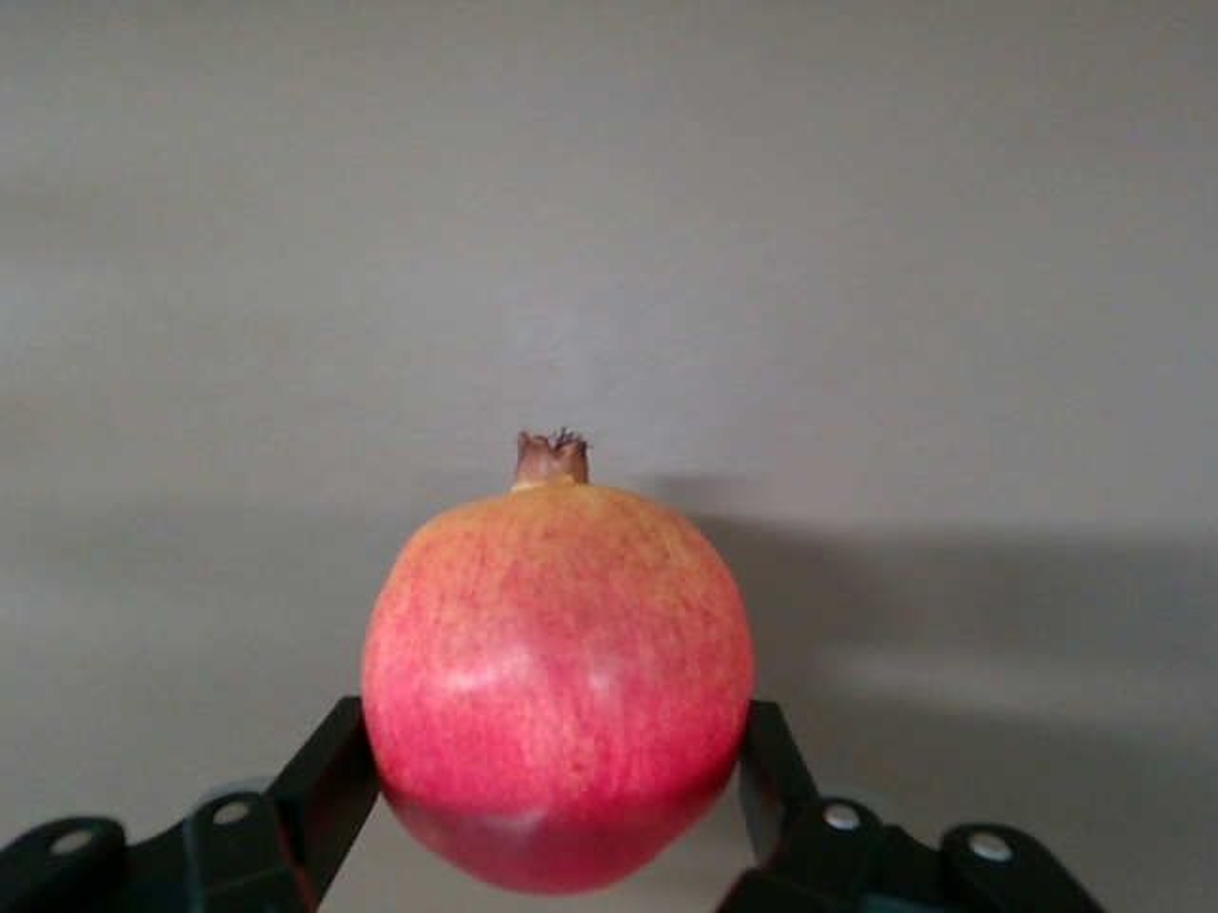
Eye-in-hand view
Let's figure out how wide the red fruit located at (560, 647) is. In cm, please.
=> 7.3 centimeters
I'd like the distance from the camera to the red fruit located at (560, 647). In cm, please.
=> 11.5 centimeters
